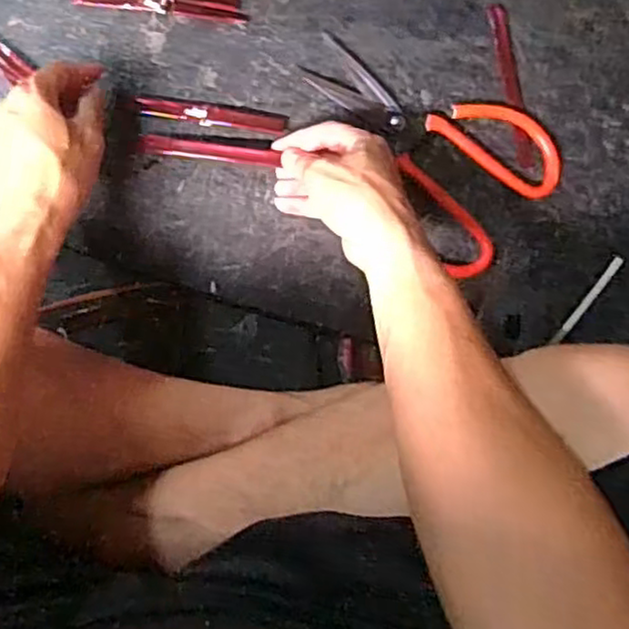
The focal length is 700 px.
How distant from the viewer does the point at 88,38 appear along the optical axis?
1.685ft

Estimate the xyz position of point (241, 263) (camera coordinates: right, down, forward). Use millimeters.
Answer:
(-58, -42, 543)

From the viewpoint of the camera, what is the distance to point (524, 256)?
57.6 cm

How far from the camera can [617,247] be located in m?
0.590

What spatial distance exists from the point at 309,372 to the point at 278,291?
0.074 meters

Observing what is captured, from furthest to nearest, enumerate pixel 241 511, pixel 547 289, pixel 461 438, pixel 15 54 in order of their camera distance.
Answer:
pixel 547 289 → pixel 15 54 → pixel 241 511 → pixel 461 438

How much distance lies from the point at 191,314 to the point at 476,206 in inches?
9.47

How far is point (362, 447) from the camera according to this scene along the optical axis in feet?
1.468

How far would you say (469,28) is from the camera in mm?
562

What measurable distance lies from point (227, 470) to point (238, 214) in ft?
0.619

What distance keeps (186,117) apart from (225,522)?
0.968 ft

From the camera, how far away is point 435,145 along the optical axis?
552 mm

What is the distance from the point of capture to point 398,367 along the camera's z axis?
412mm

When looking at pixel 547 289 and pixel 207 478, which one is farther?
pixel 547 289

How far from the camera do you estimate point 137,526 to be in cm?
46.9

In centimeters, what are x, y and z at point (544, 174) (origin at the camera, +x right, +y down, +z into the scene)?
(17.9, -11.4, 56.3)

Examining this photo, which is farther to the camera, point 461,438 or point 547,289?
point 547,289

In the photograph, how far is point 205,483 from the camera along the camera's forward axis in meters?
0.474

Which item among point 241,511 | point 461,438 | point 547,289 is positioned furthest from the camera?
point 547,289

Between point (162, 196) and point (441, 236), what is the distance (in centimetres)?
22.2

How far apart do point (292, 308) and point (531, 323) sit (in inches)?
7.40

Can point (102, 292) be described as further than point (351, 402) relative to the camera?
Yes

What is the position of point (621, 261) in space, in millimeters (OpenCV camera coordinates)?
(242, -47, 592)
